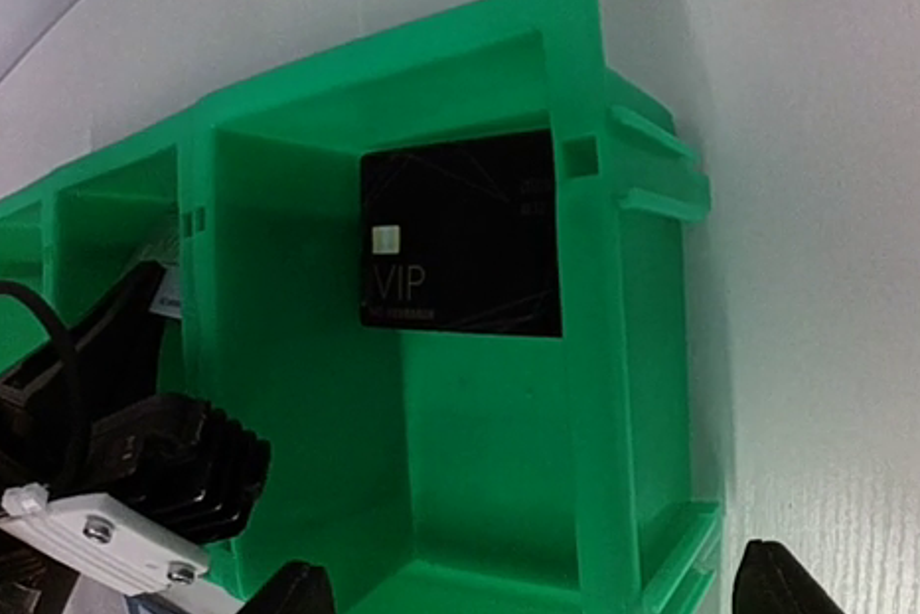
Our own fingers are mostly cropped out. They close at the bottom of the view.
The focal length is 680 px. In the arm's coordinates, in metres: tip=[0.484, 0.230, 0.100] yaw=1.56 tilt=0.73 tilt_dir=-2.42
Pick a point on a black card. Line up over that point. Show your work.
Black card: pixel (459, 235)
Where the gripper would land: (594, 540)
Gap right in the image ~ -0.061 m
Gap up in the image ~ 0.062 m
Image right, in the arm's axes = (cos(yaw), sin(yaw)) = (cos(1.56), sin(1.56)) = (0.011, 1.000)
Image up, in the arm's axes = (-sin(yaw), cos(yaw)) = (-1.000, 0.011)
Move = gap right * image right + gap up * image up = -0.061 * (0.011, 1.000) + 0.062 * (-1.000, 0.011) = (-0.063, -0.060) m
New position = tip + move = (0.484, 0.230) + (-0.063, -0.060) = (0.421, 0.170) m
Length of the move = sqrt((-0.063)**2 + (-0.060)**2) = 0.087 m
Lined up before moving (within 0.02 m)? 0.087 >= 0.02, so no
